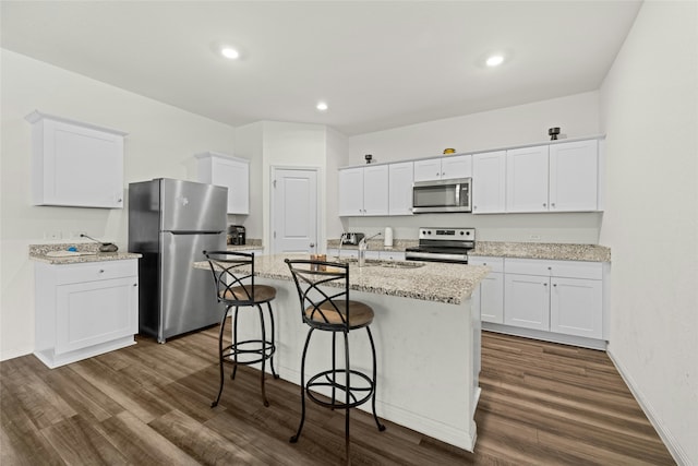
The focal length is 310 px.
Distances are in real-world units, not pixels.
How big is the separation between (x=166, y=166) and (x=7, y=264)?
1.83 meters

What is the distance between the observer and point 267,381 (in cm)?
240

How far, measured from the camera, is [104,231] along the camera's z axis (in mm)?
3381

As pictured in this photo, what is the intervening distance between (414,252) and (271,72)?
8.84ft

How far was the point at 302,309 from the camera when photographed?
1761 millimetres

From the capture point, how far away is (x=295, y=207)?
15.3 ft

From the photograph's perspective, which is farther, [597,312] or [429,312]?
[597,312]

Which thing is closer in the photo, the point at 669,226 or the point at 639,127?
the point at 669,226

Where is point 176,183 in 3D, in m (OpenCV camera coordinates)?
(-1.87, -0.53, 3.33)

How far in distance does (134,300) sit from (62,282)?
24.7 inches

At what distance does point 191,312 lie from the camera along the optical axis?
3.49 m

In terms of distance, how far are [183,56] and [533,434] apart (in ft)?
13.0

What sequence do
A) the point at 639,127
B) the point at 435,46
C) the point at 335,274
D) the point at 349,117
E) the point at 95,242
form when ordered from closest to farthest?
the point at 335,274 → the point at 639,127 → the point at 435,46 → the point at 95,242 → the point at 349,117

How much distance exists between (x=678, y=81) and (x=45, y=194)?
4.71 metres

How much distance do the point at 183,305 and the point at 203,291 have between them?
253 millimetres

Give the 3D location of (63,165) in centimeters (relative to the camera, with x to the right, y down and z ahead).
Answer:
(-268, -63, 288)

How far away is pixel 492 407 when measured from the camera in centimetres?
204

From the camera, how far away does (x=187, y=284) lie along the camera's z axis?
345 centimetres

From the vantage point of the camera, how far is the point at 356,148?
527 centimetres

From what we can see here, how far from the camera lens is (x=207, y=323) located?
3664 millimetres

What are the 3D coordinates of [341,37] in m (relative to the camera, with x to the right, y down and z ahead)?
(-0.06, -1.62, 2.55)

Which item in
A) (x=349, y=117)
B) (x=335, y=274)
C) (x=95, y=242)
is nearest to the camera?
(x=335, y=274)
